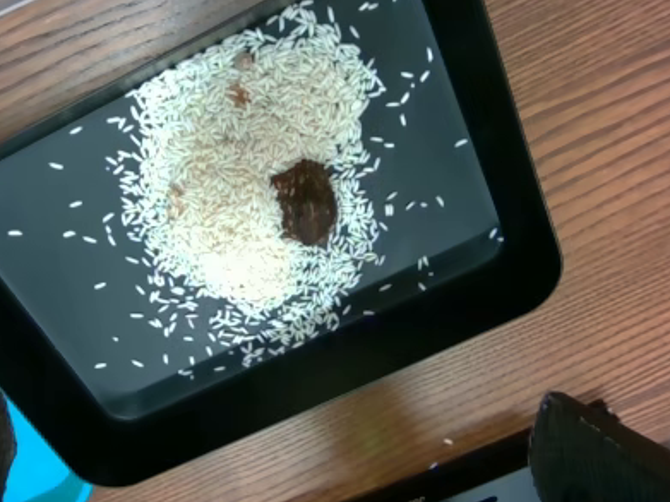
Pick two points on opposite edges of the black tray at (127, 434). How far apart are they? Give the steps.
Real size ≈ 19.1 cm
Edges: (155, 63), (324, 400)
Apparent size = √((324 - 155)² + (400 - 63)²) = 377 px
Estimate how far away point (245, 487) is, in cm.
36.1
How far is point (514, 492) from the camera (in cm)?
36.3
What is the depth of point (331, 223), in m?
0.274
